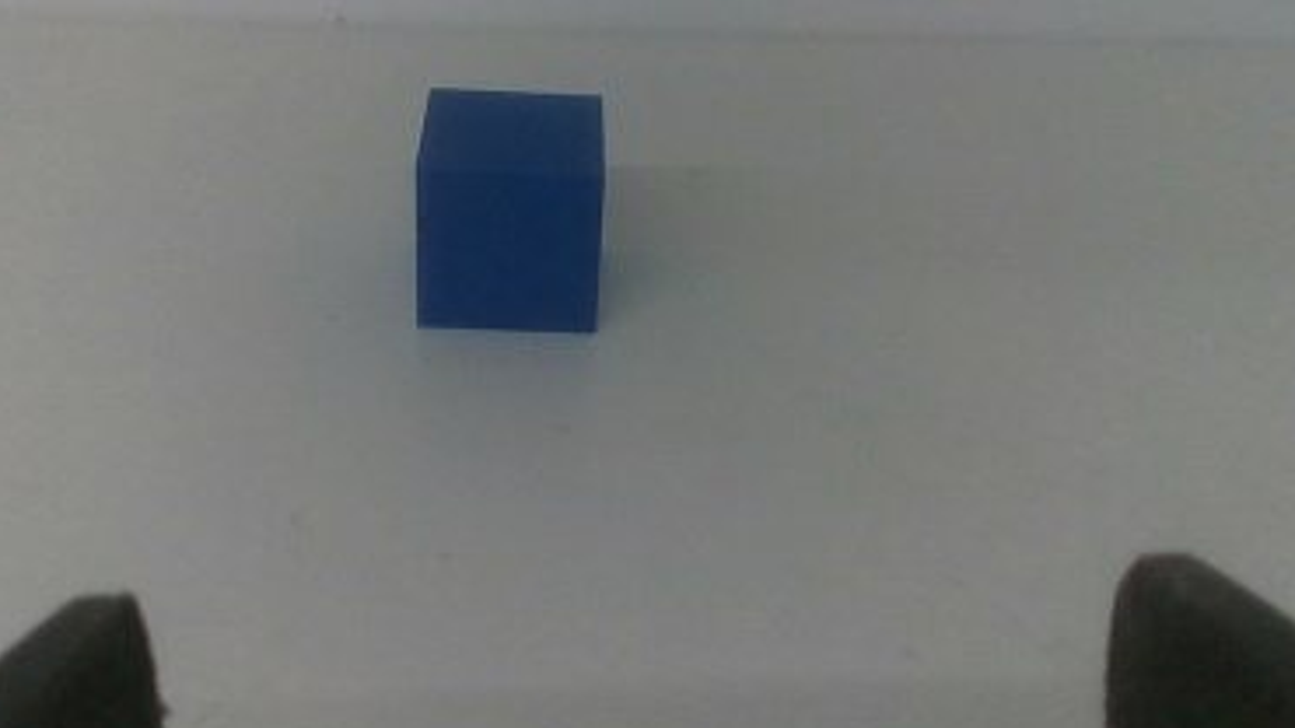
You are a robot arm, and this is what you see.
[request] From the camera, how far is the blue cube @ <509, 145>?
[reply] The depth is 0.423 m.
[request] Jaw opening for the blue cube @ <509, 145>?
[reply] Probably around 0.049 m.
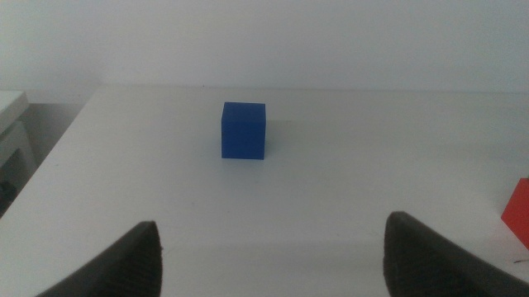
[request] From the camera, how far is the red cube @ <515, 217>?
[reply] The depth is 0.348 m.
